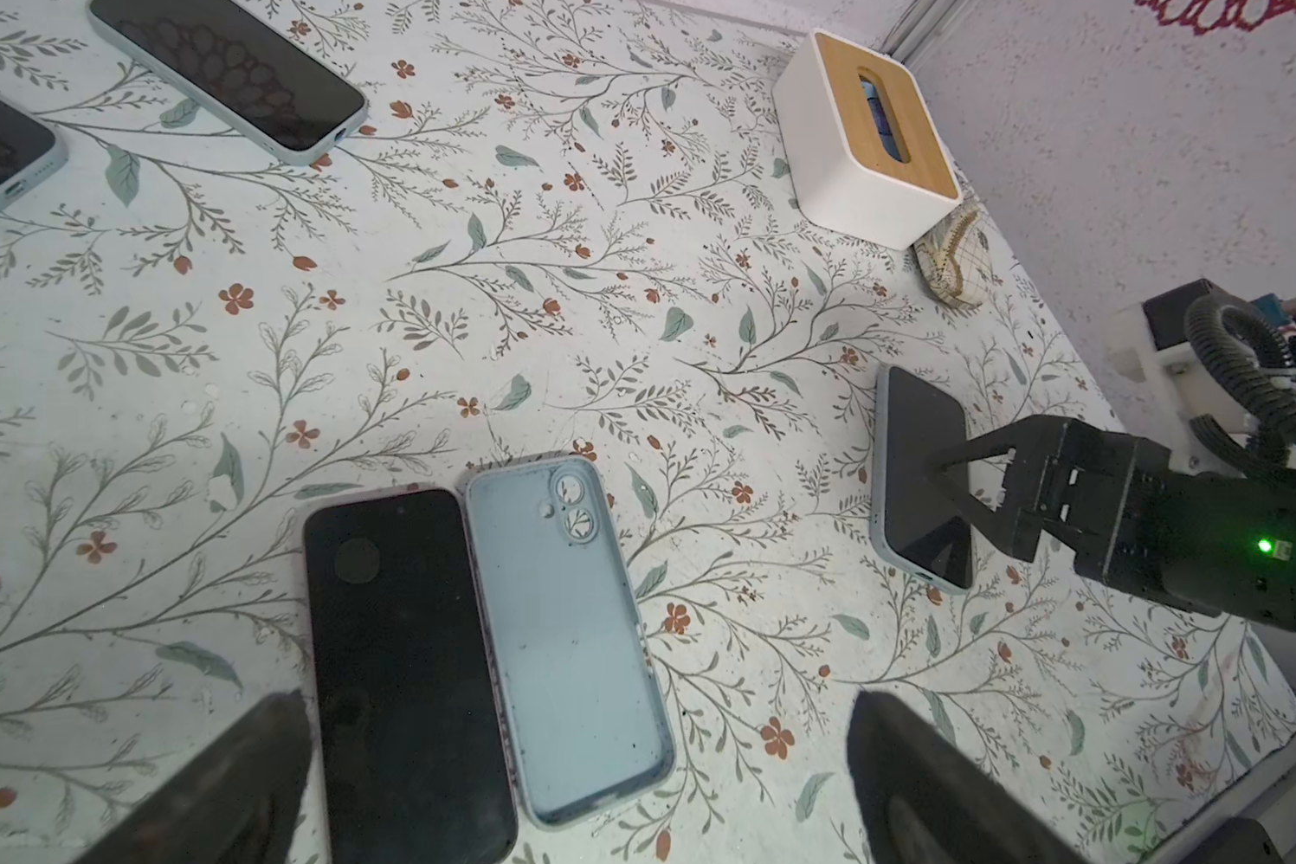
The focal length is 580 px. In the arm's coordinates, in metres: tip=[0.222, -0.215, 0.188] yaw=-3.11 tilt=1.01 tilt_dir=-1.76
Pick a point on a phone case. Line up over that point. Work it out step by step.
Phone case: pixel (590, 745)
Where the gripper would land: (426, 737)
Offset right in the picture: about 0.075 m
Offset up in the picture: about -0.004 m
Picture right, in the arm's axes = (cos(yaw), sin(yaw)) = (cos(-3.11), sin(-3.11)) = (-1.000, -0.032)
Picture up, in the arm's axes = (-sin(yaw), cos(yaw)) = (0.032, -1.000)
Move = offset right * picture right + offset up * picture up = 0.075 * (-1.000, -0.032) + (-0.004) * (0.032, -1.000) = (-0.075, 0.002) m
Target = tip + move = (0.222, -0.215) + (-0.075, 0.002) = (0.147, -0.213) m
Distance to move = sqrt((-0.075)^2 + 0.002^2) = 0.075 m
Lined up before moving (within 0.02 m)? 0.075 >= 0.02, so no
